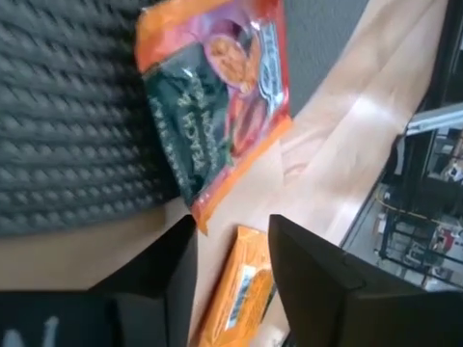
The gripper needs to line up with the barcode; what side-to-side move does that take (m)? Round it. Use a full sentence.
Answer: To line the gripper up with the barcode, it needs to move 0.01 m right.
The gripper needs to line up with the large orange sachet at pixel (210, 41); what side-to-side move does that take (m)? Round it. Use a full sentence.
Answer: To line the gripper up with the large orange sachet at pixel (210, 41), it needs to move 0.01 m left.
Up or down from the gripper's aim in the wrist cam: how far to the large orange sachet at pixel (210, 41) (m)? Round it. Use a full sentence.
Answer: To bring the jaws onto the large orange sachet at pixel (210, 41) vertically in the wrist view, the gripper should travel 0.06 m up.
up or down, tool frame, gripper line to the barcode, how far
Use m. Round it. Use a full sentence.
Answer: The gripper's vertical error to the barcode, expressed in its own frame, is 0.04 m down.
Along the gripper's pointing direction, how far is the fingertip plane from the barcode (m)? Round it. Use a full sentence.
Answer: The axial distance from the jaws to the barcode is 0.03 m.
